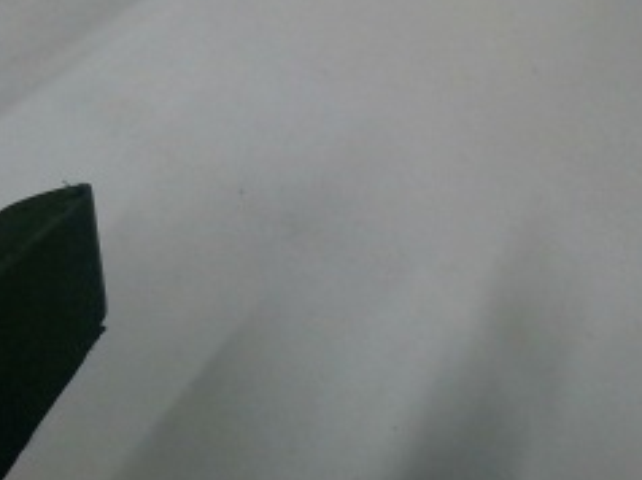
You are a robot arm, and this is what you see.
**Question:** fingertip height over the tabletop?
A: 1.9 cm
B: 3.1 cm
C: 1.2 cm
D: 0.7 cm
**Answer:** B

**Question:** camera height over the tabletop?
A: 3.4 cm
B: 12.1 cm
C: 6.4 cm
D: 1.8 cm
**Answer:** B

